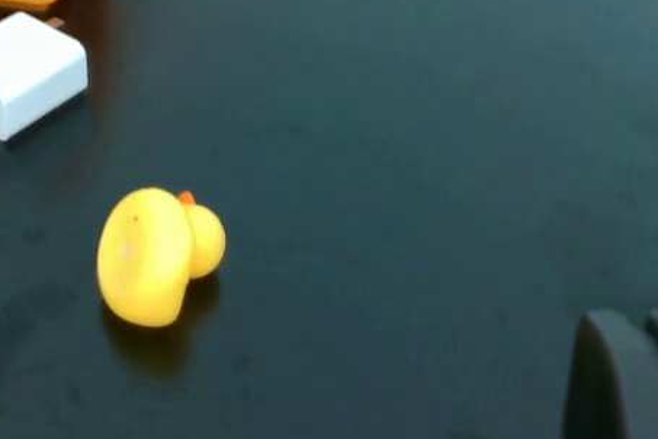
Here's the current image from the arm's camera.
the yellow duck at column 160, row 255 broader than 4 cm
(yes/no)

yes

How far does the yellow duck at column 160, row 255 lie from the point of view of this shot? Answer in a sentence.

The distance between the lens and the yellow duck at column 160, row 255 is 32.7 cm.

